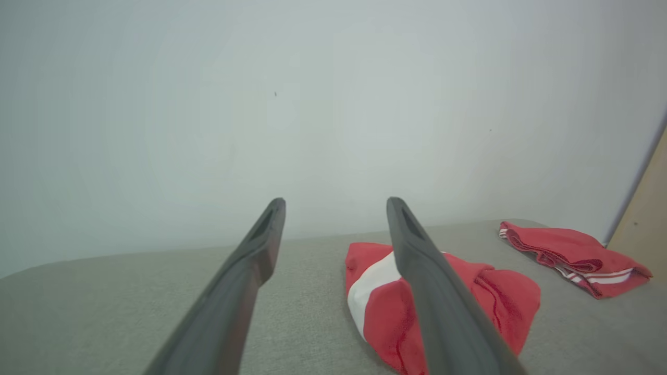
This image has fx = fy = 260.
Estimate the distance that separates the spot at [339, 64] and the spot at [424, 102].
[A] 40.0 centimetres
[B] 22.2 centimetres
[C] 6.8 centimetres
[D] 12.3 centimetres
B

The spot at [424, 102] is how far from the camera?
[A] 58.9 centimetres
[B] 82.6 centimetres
A

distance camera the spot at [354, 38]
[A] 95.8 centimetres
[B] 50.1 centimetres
B

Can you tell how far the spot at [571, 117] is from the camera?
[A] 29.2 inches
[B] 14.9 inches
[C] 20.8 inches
A

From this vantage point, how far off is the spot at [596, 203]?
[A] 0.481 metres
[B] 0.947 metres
B

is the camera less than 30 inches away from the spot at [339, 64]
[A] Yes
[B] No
A

